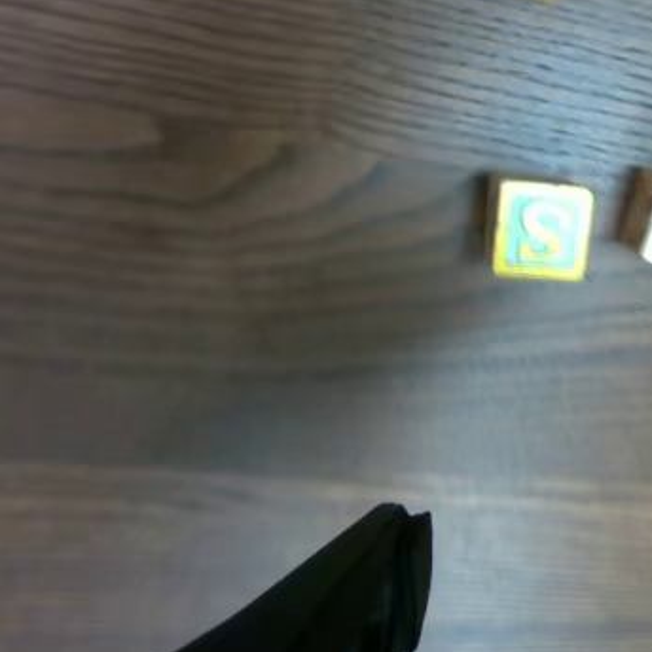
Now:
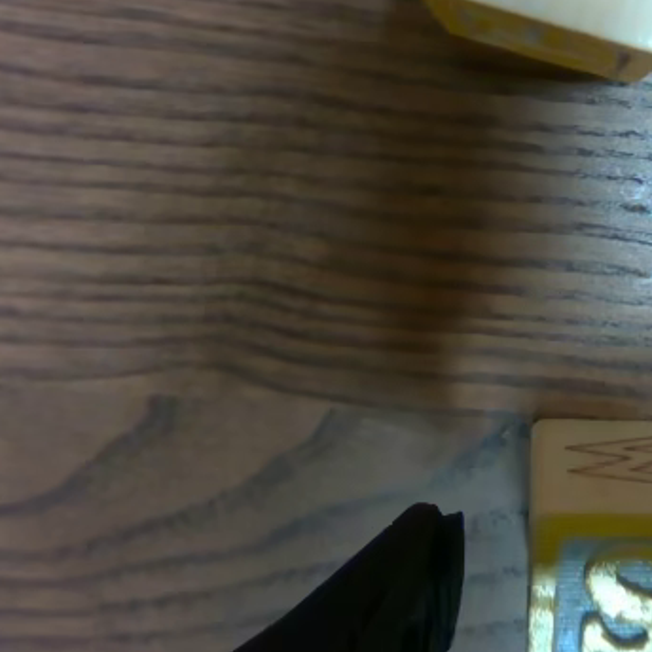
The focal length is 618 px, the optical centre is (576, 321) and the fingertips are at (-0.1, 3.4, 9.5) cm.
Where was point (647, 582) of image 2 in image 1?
[550, 224]
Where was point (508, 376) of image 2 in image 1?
[475, 148]
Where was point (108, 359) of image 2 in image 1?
[261, 119]
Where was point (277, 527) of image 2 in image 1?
[341, 227]
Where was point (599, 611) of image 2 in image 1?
[527, 237]
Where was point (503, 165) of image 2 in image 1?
[480, 36]
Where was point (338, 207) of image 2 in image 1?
[396, 47]
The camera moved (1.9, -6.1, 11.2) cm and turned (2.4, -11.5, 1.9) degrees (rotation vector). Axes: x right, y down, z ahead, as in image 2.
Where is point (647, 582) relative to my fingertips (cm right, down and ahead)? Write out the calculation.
Same point in image 1: (550, 224)
Lens distortion: small
Without the rotation = (550, 224) rotated by (-2.4, 11.5, -1.9) degrees = (672, 248)
Parallax in y = 248 - 582 = -334 px
Pixels from centre = 248 - 321 = -73 px
Depth = (focal length * move down - pixels from centre * move ahead) / parallax = (618 * (-6.1) - (-73) * 11.2) / (-334) = (-3769.8 - (-817.6)) / (-334) = -2952.2 / (-334) = 8.8 cm
Right of the camera = (x - centre x) * depth / focal length = (647 - 576) * 8.8 / 618 = 1.0 cm
Down from the camera = (y - centre y) * depth / focal length = (582 - 321) * 8.8 / 618 = 3.7 cm
From the fingertips = (right, down, depth) - fingertips = (1.0, 3.7, 8.8) - (-0.1, 3.4, 9.5) = (1.1, 0.3, -0.7) cm
Between the fingers? yes
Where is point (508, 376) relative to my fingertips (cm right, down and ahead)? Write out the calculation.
Same point in image 1: (475, 148)
Lens distortion: small
Without the rotation = (475, 148) rotated by (-2.4, 11.5, -1.9) degrees = (595, 179)
Parallax in y = 179 - 376 = -197 px
Pixels from centre = 179 - 321 = -142 px
Depth = (focal length * move down - pixels from centre * move ahead) / parallax = (618 * (-6.1) - (-142) * 11.2) / (-197) = (-3769.8 - (-1590.4)) / (-197) = -2179.4 / (-197) = 11.1 cm
Right of the camera = (x - centre x) * depth / focal length = (508 - 576) * 11.1 / 618 = -1.2 cm
Down from the camera = (y - centre y) * depth / focal length = (376 - 321) * 11.1 / 618 = 1.0 cm
From the fingertips = (right, down, depth) - fingertips = (-1.2, 1.0, 11.1) - (-0.1, 3.4, 9.5) = (-1.1, -2.4, 1.6) cm
Between the fingers? no
